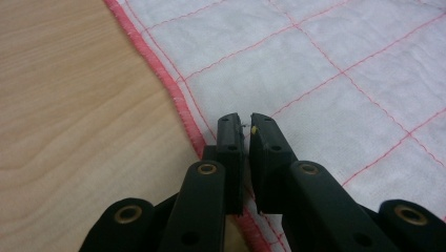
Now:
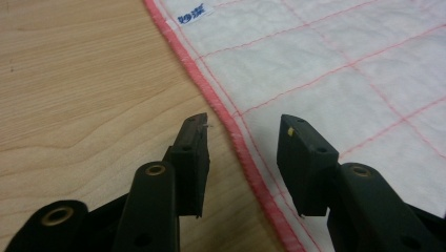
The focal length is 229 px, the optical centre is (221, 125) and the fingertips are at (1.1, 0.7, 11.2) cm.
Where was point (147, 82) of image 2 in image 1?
[100, 85]
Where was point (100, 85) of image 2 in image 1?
[49, 95]
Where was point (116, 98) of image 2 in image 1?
[68, 106]
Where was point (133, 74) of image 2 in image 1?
[84, 78]
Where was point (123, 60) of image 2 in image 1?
[72, 65]
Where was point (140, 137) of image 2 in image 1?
[97, 145]
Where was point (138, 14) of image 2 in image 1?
[84, 12]
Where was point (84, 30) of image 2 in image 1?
[26, 37]
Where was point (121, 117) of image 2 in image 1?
[75, 126]
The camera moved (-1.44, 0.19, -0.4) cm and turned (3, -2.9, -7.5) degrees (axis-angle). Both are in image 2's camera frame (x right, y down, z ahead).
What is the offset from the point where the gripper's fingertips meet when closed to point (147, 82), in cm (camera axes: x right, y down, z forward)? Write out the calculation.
Match in image 1: (100, 85)
Lens distortion: small
With the camera's turn undone = (100, 85) rotated by (-3, 2.9, 7.5) degrees = (121, 84)
Disparity in x = 121 - 147 = -26 px
Pixels from centre = 121 - 221 = -100 px
Depth = (focal length × move right - pixels from centre × move ahead) / disparity = (229 × (-1.44) - (-100) × (-0.4)) / (-26) = (-329.76 - 40) / (-26) = -369.76 / (-26) = 14.2 cm
Right of the camera = (x - centre x) × depth / focal length = (147 - 221) × 14.2 / 229 = -4.6 cm
Down from the camera = (y - centre y) × depth / focal length = (82 - 125) × 14.2 / 229 = -2.7 cm
Offset = (right, down, depth) - fingertips = (-4.6, -2.7, 14.2) - (1.1, 0.7, 11.2) = (-5.7, -3.4, 3.0) cm
If I closed now, would that point be between the fingertips? no
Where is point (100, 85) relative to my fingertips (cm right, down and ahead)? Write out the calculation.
Match in image 1: (49, 95)
Lens distortion: small
With the camera's turn undone = (49, 95) rotated by (-3, 2.9, 7.5) degrees = (72, 87)
Disparity in x = 72 - 100 = -28 px
Pixels from centre = 72 - 221 = -149 px
Depth = (focal length × move right - pixels from centre × move ahead) / disparity = (229 × (-1.44) - (-149) × (-0.4)) / (-28) = (-329.76 - 59.6) / (-28) = -389.36 / (-28) = 13.9 cm
Right of the camera ≈ -7.5 cm
Down from the camera ≈ -2.5 cm
Offset = (right, down, depth) - fingertips = (-7.5, -2.5, 13.9) - (1.1, 0.7, 11.2) = (-8.6, -3.2, 2.7) cm
If I closed now, would that point be between the fingertips? no
